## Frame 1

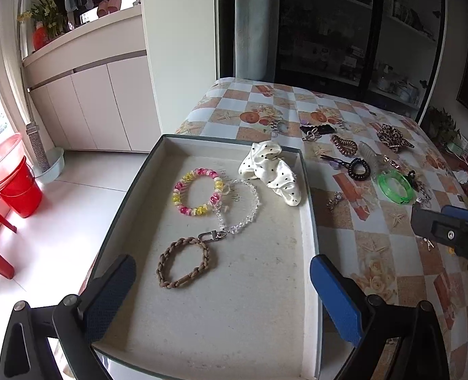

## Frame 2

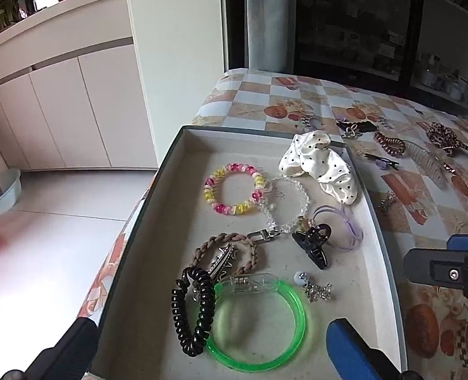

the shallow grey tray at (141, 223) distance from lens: 217 mm
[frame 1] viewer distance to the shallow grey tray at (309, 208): 227 mm
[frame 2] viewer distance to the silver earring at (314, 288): 202 mm
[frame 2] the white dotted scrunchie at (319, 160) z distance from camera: 264 mm
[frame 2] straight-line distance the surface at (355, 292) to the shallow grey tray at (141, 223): 191 mm
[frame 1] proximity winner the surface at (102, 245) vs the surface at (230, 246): the surface at (102, 245)
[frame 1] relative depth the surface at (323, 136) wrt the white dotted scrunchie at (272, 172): 152 mm
